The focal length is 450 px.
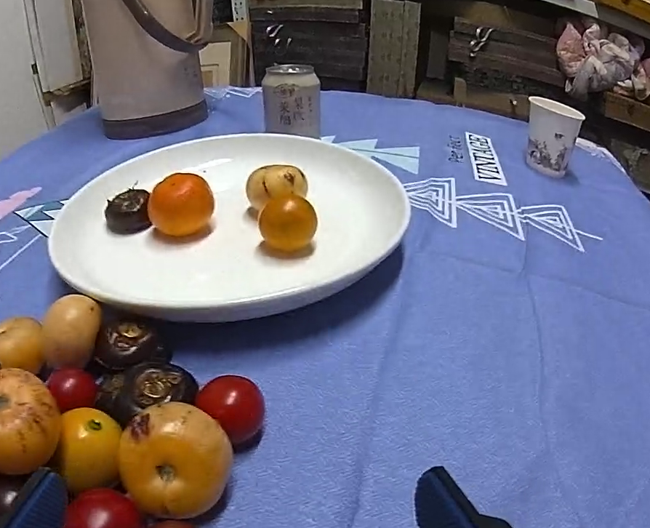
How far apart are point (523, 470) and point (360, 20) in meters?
1.441

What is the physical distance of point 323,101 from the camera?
68.7 centimetres

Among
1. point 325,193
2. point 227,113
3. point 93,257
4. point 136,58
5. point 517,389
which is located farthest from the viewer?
point 227,113

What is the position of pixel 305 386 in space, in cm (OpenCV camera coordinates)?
(-0.9, 6.0, 21.4)

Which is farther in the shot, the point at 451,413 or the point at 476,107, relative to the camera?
the point at 476,107

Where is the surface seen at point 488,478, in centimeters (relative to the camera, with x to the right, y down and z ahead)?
(7.7, 8.9, 17.2)

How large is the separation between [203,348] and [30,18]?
5.463 ft

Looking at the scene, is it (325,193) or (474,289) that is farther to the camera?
(325,193)

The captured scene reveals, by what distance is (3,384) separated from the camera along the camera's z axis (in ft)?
0.414

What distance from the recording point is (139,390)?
17.7cm

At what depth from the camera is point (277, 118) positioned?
486mm

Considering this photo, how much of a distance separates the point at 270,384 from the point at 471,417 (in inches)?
4.02

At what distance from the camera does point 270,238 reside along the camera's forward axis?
11.29 inches

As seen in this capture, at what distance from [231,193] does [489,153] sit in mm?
337

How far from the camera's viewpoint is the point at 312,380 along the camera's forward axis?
0.713ft

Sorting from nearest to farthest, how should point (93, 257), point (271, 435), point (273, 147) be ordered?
point (271, 435), point (93, 257), point (273, 147)

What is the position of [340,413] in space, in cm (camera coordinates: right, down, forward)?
(0.8, 6.9, 20.1)

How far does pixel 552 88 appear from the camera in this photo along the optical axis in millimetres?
1224

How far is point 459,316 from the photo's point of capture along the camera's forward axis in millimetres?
264

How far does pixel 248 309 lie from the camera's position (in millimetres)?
218

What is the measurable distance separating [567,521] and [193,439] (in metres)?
0.165

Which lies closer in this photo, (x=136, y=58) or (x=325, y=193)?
(x=325, y=193)

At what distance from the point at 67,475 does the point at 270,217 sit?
19.5 centimetres
